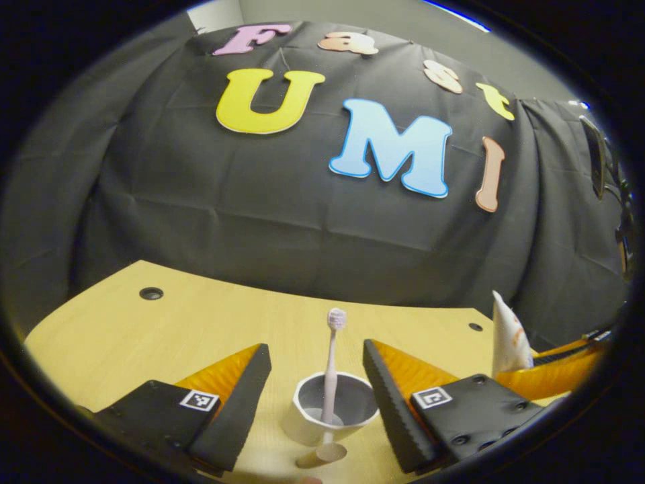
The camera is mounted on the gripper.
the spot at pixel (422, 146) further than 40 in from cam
Nope.
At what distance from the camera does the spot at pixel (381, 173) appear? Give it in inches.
23.7
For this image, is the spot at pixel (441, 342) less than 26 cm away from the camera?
Nope.
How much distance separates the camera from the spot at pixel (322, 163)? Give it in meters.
0.587
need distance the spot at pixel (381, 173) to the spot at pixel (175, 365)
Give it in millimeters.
719
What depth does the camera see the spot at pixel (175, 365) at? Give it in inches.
8.8
